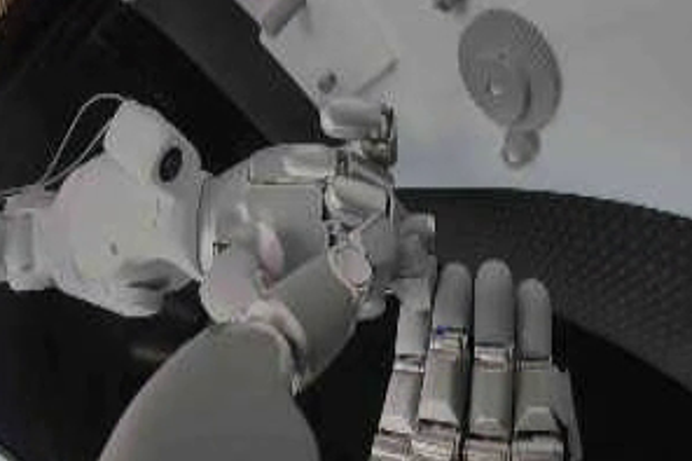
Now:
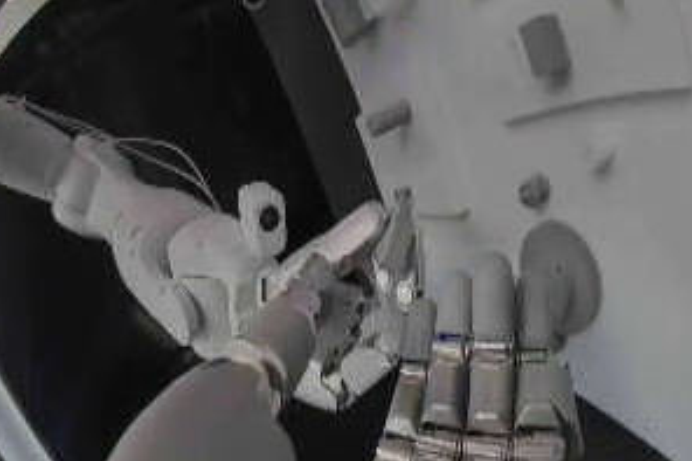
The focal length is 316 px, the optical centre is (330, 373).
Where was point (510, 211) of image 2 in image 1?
[434, 27]
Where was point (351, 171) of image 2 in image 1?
[275, 93]
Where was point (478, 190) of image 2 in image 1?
[395, 29]
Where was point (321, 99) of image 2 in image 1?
[223, 41]
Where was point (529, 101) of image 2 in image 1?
out of view
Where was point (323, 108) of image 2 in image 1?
[229, 48]
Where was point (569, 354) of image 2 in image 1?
[545, 150]
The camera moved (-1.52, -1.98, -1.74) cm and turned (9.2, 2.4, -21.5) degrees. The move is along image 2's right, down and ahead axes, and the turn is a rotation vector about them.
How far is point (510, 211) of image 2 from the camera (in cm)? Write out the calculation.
Match in image 1: (434, 27)
Lens distortion: too large to triangulate
Depth by eye ≈ 19.0 cm
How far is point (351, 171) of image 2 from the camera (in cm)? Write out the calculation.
Match in image 1: (275, 93)
Lens distortion: too large to triangulate
Depth by eye ≈ 46.5 cm
